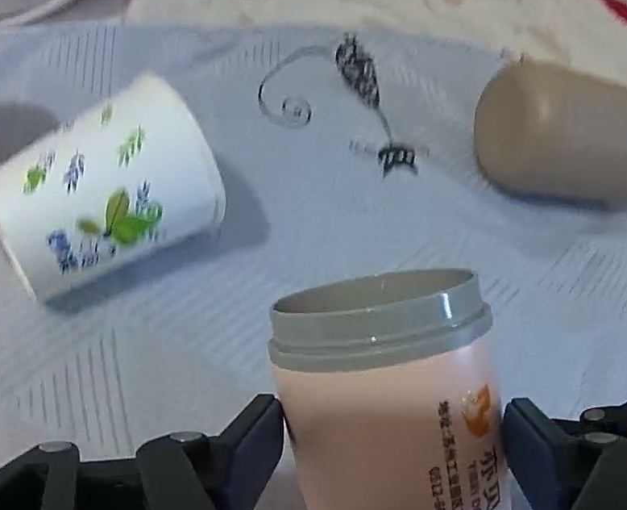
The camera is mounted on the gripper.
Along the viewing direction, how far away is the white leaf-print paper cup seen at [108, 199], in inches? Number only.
7.9
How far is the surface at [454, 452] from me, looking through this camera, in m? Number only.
0.131
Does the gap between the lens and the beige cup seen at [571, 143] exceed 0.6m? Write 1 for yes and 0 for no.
0
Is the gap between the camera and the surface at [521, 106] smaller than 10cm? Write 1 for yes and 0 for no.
0
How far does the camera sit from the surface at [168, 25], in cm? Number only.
33.4
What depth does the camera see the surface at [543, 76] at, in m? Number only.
0.297
